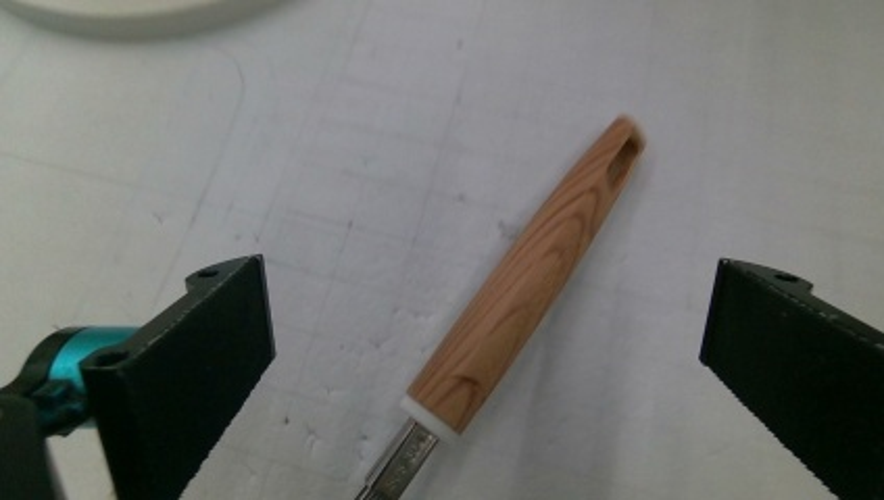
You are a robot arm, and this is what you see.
the handle width (real) (inches) ... 0.8
